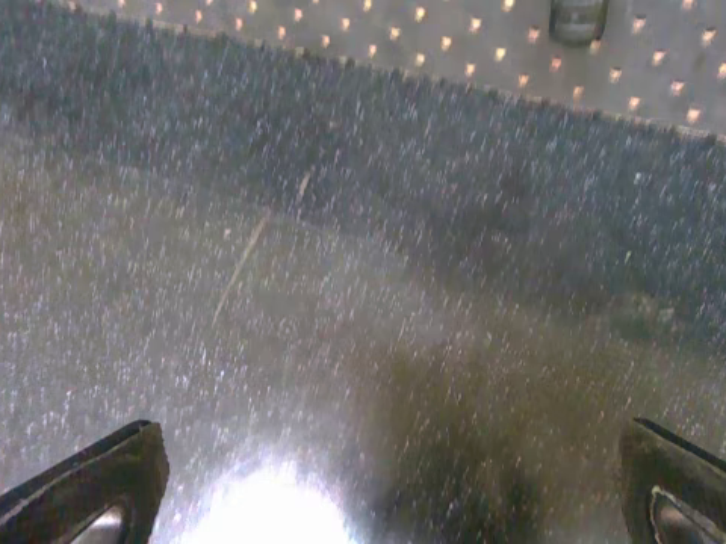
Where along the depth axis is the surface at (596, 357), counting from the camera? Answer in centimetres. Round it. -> About 20 centimetres.
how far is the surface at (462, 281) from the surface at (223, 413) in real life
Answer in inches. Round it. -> About 5 inches apart.
